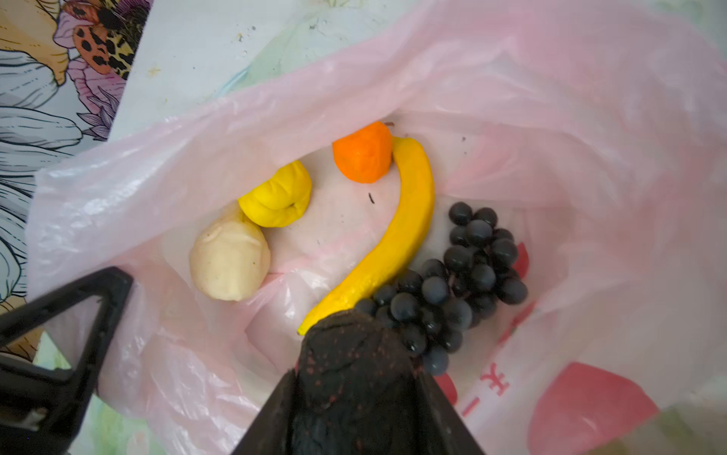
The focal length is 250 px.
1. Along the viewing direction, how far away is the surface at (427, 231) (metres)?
0.211 m.
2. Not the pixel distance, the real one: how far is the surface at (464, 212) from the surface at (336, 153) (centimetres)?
11.3 cm.
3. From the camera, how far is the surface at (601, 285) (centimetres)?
13.5 cm.
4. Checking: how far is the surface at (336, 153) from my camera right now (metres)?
0.213 m.
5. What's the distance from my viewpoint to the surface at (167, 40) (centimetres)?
35.0 cm.
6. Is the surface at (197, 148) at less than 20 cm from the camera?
Yes.
